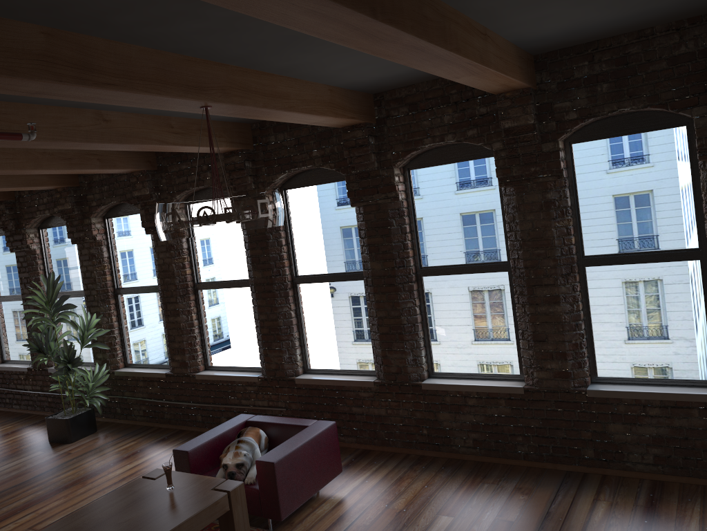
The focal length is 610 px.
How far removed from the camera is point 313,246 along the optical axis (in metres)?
6.41

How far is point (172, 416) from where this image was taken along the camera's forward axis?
7.49m

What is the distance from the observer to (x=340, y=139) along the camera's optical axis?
19.1 feet

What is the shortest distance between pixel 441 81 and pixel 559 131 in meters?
1.10

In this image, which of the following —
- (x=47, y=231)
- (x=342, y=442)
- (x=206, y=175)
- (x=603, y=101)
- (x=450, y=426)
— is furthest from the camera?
(x=47, y=231)

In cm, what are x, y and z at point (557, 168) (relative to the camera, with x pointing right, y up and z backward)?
(161, 54, -484)

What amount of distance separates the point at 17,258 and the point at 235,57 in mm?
6662

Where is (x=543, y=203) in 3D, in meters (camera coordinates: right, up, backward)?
(1.54, 0.27, -4.96)

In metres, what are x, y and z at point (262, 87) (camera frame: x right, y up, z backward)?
(-0.63, 1.03, -4.23)

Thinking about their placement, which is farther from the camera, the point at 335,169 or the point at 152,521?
the point at 335,169

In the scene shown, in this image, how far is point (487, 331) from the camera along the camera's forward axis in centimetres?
549

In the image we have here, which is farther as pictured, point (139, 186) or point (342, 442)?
point (139, 186)

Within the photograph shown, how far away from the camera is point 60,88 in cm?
301

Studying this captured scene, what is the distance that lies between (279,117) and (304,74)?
37 centimetres

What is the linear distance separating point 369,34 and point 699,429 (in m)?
3.87

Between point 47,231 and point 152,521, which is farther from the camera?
point 47,231

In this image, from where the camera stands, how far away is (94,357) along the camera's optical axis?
321 inches

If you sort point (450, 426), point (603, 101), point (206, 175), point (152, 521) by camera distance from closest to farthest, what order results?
1. point (152, 521)
2. point (603, 101)
3. point (450, 426)
4. point (206, 175)

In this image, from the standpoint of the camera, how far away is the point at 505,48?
4198 millimetres

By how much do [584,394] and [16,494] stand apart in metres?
5.48

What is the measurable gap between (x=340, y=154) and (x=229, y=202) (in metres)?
2.44

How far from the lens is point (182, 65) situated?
361 cm

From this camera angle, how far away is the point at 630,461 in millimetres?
4821
